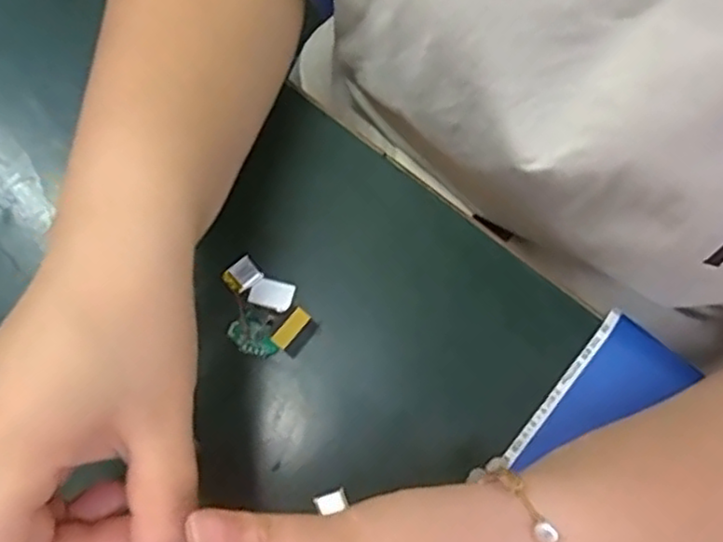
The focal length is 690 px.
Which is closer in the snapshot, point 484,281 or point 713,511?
point 713,511

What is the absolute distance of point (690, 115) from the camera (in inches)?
8.79

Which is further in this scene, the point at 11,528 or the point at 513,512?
the point at 513,512

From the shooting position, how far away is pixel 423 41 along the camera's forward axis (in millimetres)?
284

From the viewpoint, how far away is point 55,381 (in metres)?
0.203

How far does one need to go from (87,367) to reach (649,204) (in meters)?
0.201

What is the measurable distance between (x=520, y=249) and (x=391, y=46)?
14.5cm

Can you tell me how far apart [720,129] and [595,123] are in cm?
4.3

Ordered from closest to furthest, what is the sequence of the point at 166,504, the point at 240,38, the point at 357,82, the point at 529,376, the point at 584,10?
the point at 166,504, the point at 584,10, the point at 240,38, the point at 357,82, the point at 529,376

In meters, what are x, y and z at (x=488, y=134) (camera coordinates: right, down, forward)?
(0.053, -0.056, 0.286)

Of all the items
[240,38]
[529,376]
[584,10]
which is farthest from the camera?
[529,376]

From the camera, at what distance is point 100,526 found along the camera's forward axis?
9.00 inches

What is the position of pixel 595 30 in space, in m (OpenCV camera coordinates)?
(0.082, -0.085, 0.243)

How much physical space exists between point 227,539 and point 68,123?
0.279m

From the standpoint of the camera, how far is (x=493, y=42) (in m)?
0.255

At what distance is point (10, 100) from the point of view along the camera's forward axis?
0.394m

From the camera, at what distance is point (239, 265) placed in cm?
35.3

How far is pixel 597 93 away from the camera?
0.247m

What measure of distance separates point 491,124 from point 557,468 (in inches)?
5.45

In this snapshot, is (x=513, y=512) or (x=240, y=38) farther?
(x=240, y=38)

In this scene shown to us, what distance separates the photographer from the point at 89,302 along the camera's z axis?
21.8cm

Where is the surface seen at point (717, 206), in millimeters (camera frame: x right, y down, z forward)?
(122, -22, 237)

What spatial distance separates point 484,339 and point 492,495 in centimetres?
24.6
